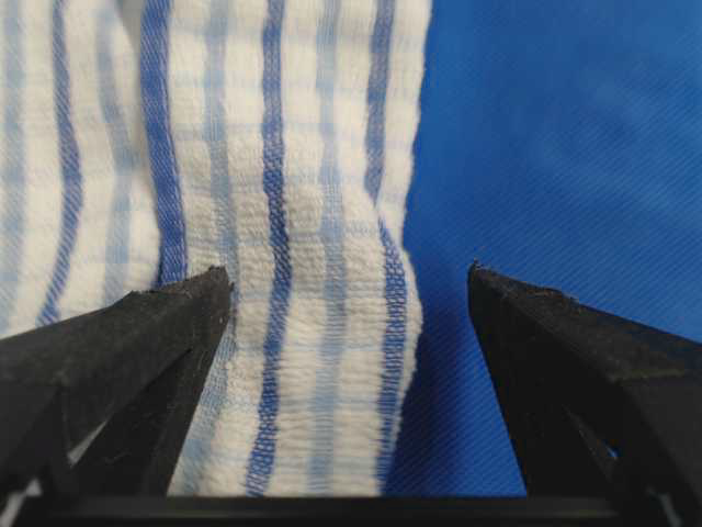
What's the camera depth reading for the spot at 532,372? Tell me briefly.
Answer: 123 mm or so.
distance from camera to the spot at 587,406? Answer in a sentence.
Answer: The depth is 98 mm.
From where this photo was taken, how far away is the spot at 535,295? Answer in a sentence.
Answer: The depth is 134 mm.
